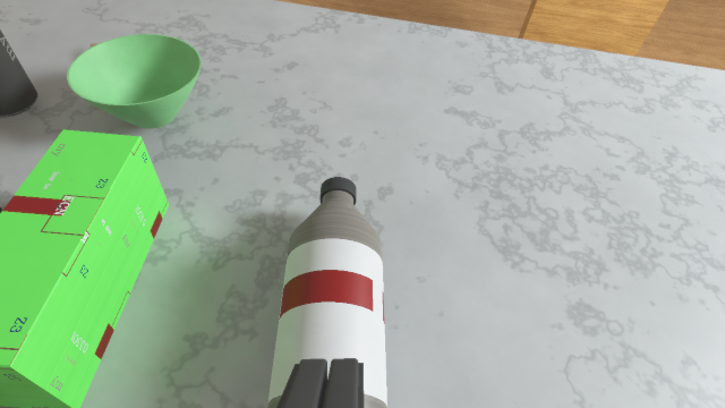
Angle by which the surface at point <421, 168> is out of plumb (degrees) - 90°
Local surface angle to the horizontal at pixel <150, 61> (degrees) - 57°
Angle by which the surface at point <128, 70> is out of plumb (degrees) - 33°
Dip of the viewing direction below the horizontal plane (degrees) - 50°
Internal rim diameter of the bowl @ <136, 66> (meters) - 0.116 m
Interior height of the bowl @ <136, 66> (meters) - 0.051 m
